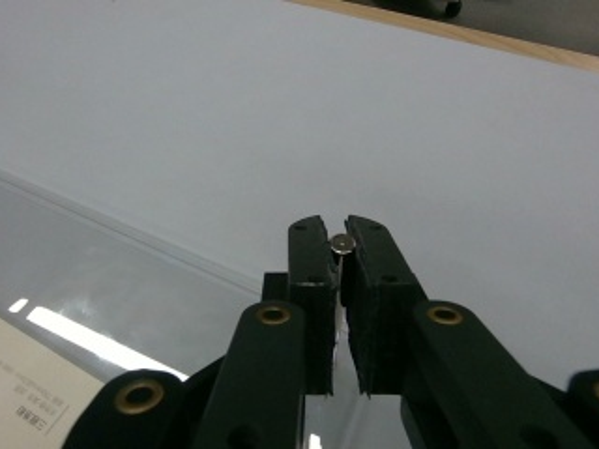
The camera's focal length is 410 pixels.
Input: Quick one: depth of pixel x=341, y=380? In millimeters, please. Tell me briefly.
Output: The camera sees pixel x=341, y=380 at a depth of 120 millimeters.
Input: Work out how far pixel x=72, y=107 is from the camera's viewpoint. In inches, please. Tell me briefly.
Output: The camera is separated from pixel x=72, y=107 by 8.8 inches.
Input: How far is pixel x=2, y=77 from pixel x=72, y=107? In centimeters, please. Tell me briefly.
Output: The estimated distance from pixel x=72, y=107 to pixel x=2, y=77 is 5.8 centimeters.
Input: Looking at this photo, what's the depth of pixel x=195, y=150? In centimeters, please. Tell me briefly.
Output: Along the camera's viewing axis, pixel x=195, y=150 is 20.3 centimeters out.
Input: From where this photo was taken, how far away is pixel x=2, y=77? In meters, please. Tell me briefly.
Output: The range from the camera to pixel x=2, y=77 is 0.239 meters.
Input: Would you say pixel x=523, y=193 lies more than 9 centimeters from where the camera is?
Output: yep
